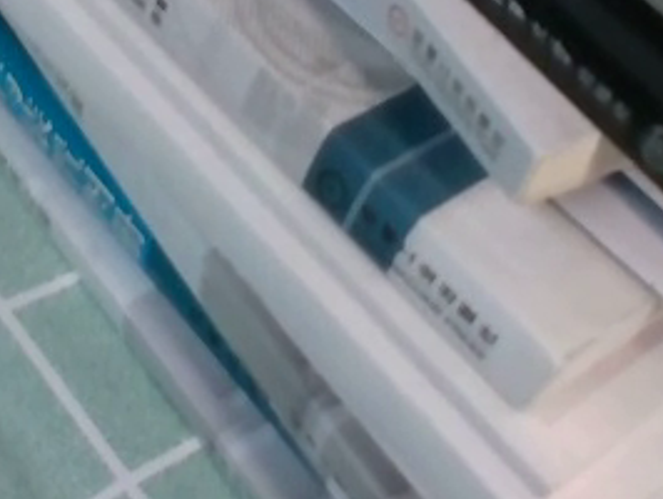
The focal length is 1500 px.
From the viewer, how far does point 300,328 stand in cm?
22.8

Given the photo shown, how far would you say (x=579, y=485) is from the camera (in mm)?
213

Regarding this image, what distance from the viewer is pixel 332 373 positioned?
0.747 ft

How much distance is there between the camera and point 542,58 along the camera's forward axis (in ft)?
0.675
